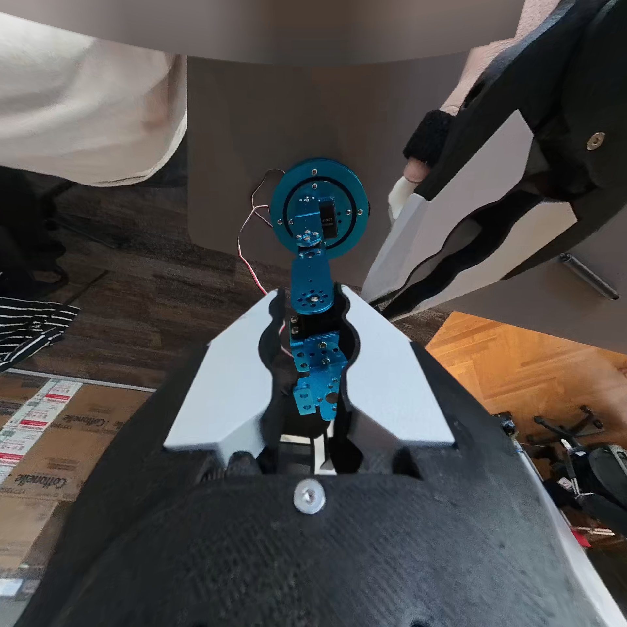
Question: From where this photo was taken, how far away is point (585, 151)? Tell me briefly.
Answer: 103 millimeters or so.

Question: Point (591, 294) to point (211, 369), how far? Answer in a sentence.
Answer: It comes to 682 millimeters.

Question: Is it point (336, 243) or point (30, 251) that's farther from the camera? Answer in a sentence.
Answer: I'd go with point (30, 251).

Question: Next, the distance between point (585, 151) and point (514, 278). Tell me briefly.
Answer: Looks like 442 millimeters.

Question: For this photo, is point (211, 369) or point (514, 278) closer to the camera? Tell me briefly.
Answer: Point (211, 369), by the look of it.

